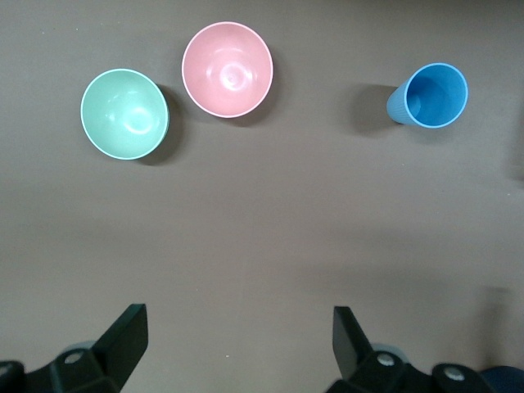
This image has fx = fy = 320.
**will need to grip the pink bowl at 226,63, how wide is it
A rough figure will do.**
approx. 5 inches

